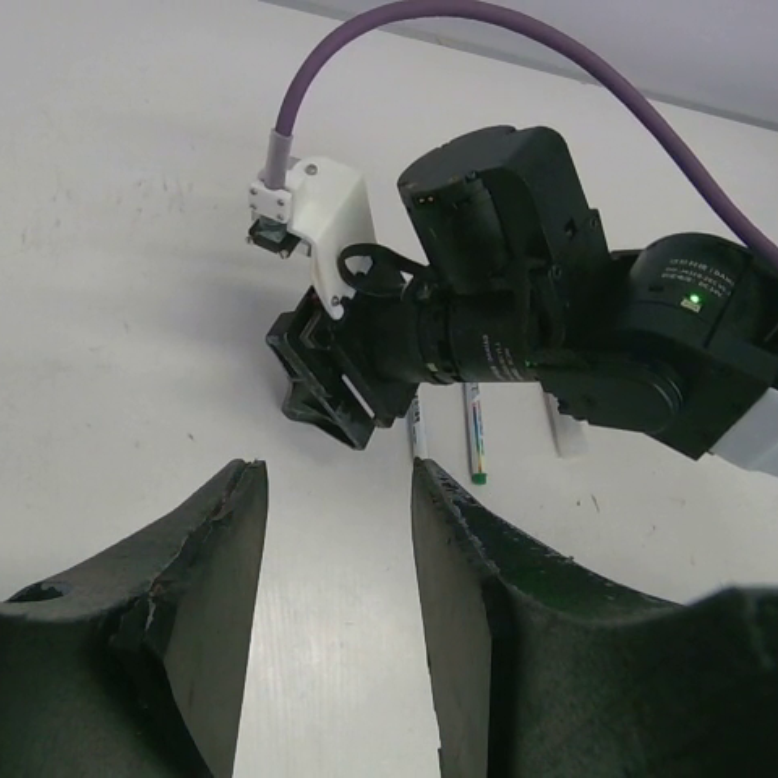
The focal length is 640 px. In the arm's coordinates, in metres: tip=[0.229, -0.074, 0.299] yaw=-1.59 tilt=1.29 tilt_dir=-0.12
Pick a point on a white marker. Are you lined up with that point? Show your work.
White marker: at (417, 425)
Where the gripper would land if lowered vertically: (198, 589)
Offset right in the picture ≈ 0.150 m
Offset up in the picture ≈ 0.123 m
Picture right, in the arm's axes = (cos(yaw), sin(yaw)) = (cos(-1.59), sin(-1.59)) = (-0.019, -1.000)
Picture up, in the arm's axes = (-sin(yaw), cos(yaw)) = (1.000, -0.019)
Move = offset right × picture right + offset up × picture up = 0.150 × (-0.019, -1.000) + 0.123 × (1.000, -0.019) = (0.120, -0.152) m
New position = tip + move = (0.229, -0.074) + (0.120, -0.152) = (0.349, -0.226) m
Length of the move = √(0.120² + (-0.152)²) = 0.194 m
Lined up (within 0.02 m)? 0.194 ≥ 0.02, so no
